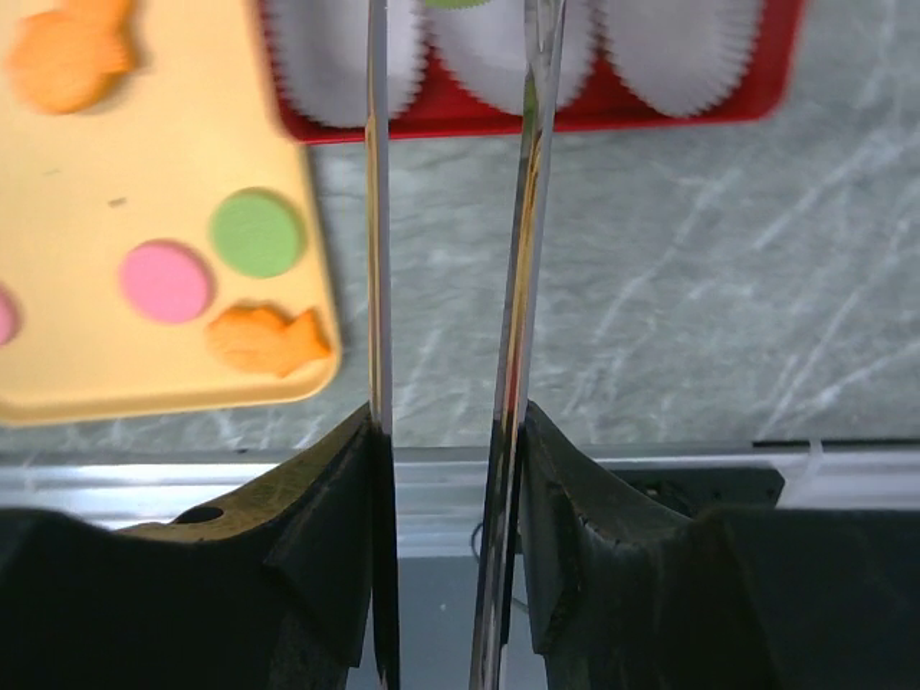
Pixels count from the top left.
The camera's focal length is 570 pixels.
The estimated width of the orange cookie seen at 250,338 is 0.036 m.
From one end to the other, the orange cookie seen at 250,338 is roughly 0.064 m.
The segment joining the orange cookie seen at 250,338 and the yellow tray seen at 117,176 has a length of 0.099 m.
